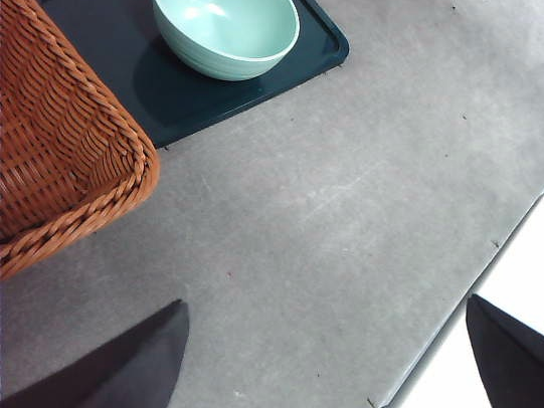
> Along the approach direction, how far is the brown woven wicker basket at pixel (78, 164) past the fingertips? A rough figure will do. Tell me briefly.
About 19 centimetres along the axis.
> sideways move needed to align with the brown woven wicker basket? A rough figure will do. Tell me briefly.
About 17 centimetres left, I think.
